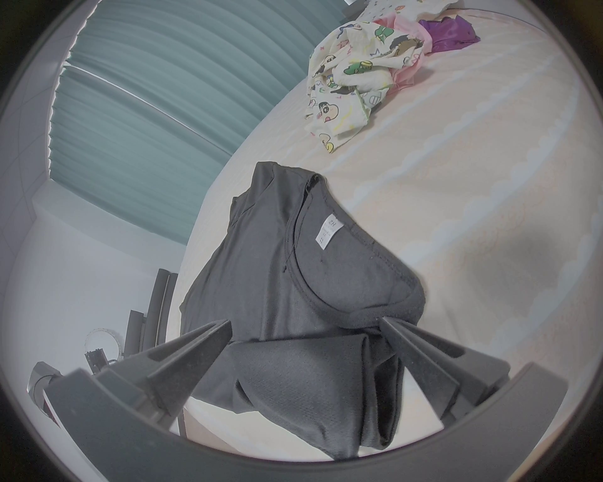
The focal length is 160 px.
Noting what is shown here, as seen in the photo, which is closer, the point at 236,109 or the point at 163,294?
the point at 236,109

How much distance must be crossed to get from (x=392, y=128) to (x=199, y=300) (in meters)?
0.497

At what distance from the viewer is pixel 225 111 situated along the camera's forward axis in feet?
3.589

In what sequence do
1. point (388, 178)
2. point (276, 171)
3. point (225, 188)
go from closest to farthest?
point (388, 178) < point (276, 171) < point (225, 188)

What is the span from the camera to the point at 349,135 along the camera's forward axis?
19.8cm

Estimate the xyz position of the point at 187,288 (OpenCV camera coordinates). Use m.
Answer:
(-0.422, 0.177, 0.516)

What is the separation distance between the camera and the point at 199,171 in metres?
1.507

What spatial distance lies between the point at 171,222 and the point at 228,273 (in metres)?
2.386

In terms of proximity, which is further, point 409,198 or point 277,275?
point 277,275

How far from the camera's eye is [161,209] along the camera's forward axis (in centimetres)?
172.9

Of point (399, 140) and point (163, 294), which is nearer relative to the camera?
point (399, 140)

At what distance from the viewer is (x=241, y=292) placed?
0.753 feet

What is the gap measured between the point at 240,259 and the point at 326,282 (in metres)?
0.181

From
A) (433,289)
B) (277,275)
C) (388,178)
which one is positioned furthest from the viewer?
(277,275)

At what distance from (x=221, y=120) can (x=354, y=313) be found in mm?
1690

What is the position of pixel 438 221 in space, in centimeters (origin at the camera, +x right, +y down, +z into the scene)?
(9.8, -1.4, 9.5)

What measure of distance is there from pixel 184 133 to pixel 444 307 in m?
1.912

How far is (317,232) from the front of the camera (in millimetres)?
170

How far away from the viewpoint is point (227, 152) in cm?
139.9

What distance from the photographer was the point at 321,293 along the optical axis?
0.461 feet

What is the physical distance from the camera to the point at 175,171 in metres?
1.428

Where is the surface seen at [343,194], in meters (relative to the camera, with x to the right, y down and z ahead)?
(0.045, -0.050, 0.170)

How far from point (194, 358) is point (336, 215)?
155mm
